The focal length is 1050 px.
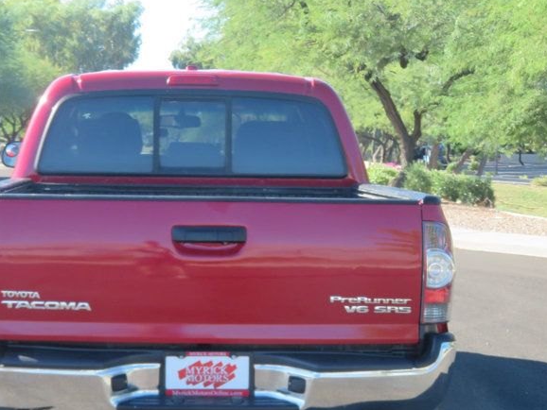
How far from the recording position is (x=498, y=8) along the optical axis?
22194 mm

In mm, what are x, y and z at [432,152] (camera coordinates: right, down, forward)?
(6667, -2190, 44965)

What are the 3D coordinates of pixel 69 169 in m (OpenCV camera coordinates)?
(-1.09, -0.19, 5.56)

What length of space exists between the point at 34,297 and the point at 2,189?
63 centimetres

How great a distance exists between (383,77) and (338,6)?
272 cm

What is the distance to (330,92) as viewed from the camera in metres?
6.02

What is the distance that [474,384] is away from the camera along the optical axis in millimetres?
7803

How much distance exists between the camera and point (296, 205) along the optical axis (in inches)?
169

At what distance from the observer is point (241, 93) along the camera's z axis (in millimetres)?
5727

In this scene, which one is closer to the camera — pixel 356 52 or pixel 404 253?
pixel 404 253

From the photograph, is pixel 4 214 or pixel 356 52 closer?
pixel 4 214

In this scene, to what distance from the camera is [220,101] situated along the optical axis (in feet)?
18.7

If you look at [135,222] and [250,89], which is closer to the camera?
[135,222]

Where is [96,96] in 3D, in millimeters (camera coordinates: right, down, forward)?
(-959, -586, 5668)

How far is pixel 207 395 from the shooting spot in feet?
14.0

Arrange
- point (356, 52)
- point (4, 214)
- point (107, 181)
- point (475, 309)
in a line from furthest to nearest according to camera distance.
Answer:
point (356, 52) → point (475, 309) → point (107, 181) → point (4, 214)

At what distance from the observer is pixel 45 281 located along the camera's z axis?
417 cm

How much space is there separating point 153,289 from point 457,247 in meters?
15.7

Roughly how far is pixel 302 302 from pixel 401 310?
0.41 meters

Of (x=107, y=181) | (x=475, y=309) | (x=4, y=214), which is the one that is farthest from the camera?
(x=475, y=309)

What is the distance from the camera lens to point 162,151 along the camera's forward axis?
18.7ft

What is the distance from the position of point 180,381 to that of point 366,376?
76 cm

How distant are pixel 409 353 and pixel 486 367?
13.6ft
